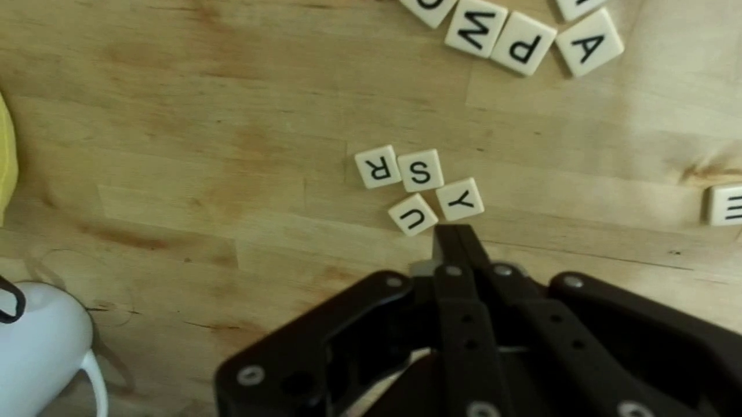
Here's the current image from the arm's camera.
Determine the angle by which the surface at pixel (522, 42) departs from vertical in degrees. 89
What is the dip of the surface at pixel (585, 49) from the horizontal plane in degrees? 1
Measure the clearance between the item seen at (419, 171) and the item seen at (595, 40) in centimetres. 6
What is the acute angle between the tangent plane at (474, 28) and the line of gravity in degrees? 89
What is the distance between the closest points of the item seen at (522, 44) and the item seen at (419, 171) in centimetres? 5
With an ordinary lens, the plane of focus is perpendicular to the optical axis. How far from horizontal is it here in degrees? 32
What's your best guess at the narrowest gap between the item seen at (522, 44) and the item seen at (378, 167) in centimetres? 6
